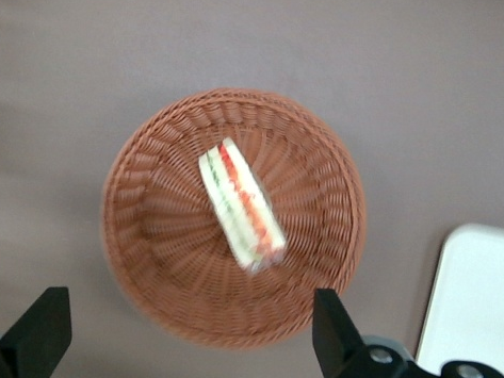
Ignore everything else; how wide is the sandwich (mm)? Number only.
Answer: 51
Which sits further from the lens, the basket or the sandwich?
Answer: basket
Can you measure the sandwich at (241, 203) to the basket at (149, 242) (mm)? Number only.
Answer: 153
